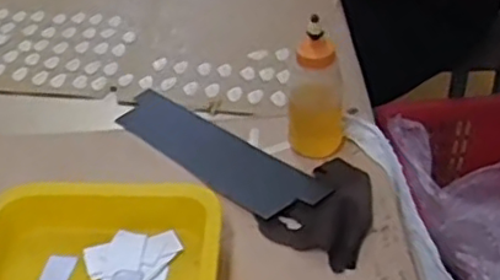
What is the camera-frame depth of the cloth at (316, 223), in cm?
63.9
